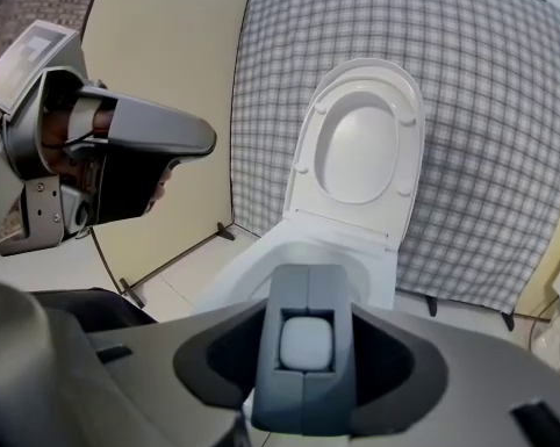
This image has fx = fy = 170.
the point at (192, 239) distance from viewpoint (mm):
1083
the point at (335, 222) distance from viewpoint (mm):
507
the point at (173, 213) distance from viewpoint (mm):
934
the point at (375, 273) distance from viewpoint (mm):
366
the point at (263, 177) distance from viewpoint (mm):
1001
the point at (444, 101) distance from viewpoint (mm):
382
